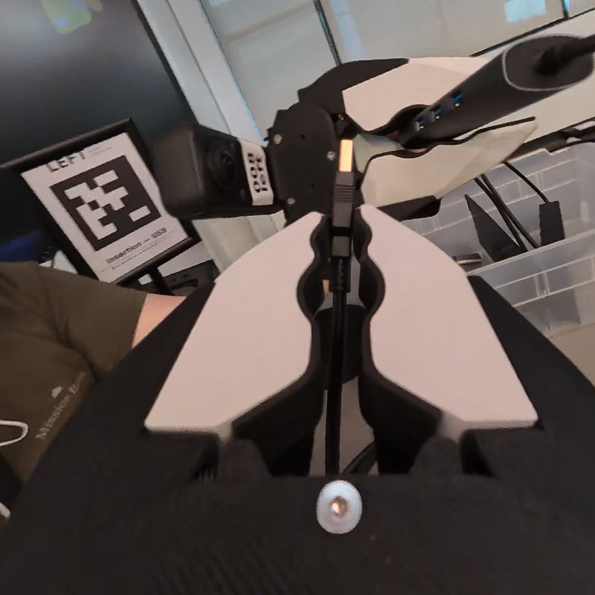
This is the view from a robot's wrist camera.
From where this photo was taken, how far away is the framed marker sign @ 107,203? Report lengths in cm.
Around 84.7 centimeters.
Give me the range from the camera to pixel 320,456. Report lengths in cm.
I'd estimate 36.1 centimeters.
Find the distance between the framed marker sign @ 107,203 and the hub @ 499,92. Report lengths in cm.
~88.0 centimeters
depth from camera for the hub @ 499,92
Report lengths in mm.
The depth is 104 millimeters.
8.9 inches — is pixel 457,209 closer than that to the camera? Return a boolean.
false
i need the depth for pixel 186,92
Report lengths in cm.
About 243.9 centimeters.
